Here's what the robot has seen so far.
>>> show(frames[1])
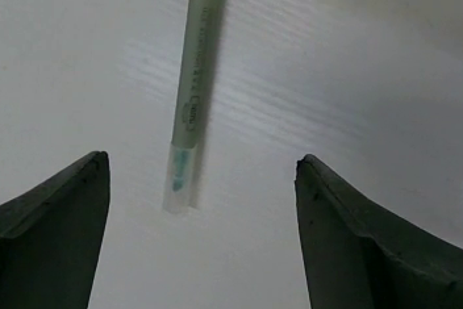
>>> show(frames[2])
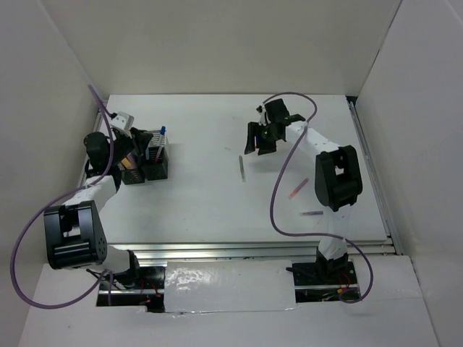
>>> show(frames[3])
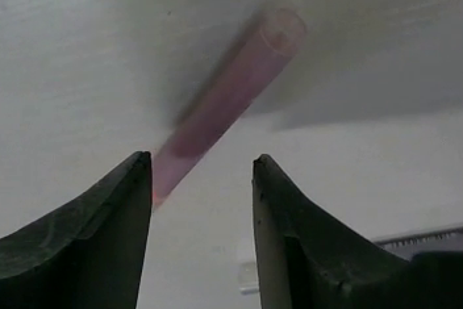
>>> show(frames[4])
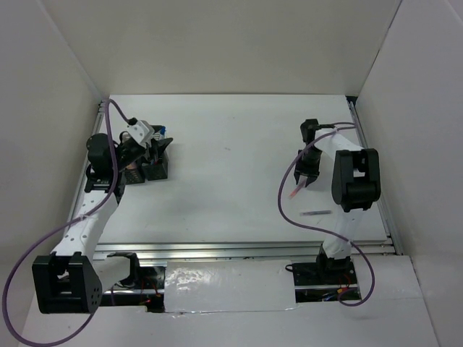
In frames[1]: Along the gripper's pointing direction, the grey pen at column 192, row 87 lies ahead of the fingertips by 0.07 meters.
